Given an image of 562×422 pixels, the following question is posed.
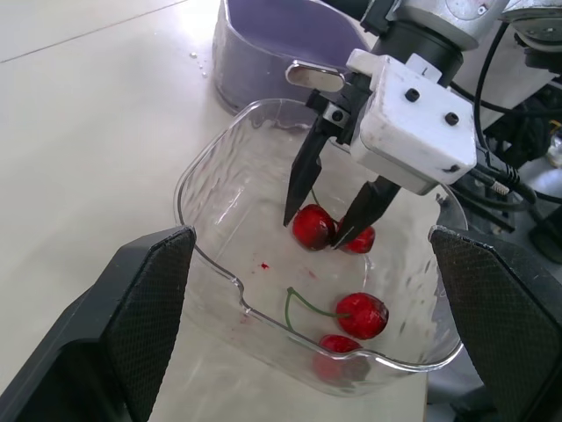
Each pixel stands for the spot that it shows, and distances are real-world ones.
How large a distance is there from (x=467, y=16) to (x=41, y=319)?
25.1cm

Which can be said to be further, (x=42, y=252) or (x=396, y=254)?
(x=396, y=254)

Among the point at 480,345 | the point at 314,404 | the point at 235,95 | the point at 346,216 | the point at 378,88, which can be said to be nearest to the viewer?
the point at 480,345

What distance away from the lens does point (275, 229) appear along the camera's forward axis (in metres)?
0.252

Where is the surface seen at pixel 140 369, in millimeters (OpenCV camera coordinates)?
(-27, 30, 65)

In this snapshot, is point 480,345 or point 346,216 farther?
point 346,216

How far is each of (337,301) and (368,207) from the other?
0.067 m

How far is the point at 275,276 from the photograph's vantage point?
0.227 meters

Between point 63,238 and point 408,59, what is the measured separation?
0.212 m

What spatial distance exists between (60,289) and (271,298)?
0.381 feet

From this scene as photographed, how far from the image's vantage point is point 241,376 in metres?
0.182

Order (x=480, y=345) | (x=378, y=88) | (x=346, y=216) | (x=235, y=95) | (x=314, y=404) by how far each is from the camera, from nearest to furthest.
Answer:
1. (x=480, y=345)
2. (x=378, y=88)
3. (x=314, y=404)
4. (x=346, y=216)
5. (x=235, y=95)

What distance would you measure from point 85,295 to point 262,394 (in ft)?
0.475

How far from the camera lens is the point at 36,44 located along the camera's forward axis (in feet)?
0.980

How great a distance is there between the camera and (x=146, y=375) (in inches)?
2.64

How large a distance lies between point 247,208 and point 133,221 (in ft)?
0.257

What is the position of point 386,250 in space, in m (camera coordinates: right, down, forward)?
(0.084, 0.032, 0.277)

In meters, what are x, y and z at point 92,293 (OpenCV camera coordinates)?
(-0.035, 0.015, 0.063)

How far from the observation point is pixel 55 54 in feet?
0.972

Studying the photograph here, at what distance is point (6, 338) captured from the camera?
0.156m

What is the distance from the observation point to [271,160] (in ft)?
0.976

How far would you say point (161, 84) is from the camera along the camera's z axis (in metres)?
0.318

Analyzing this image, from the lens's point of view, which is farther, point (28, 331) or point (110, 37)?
point (110, 37)
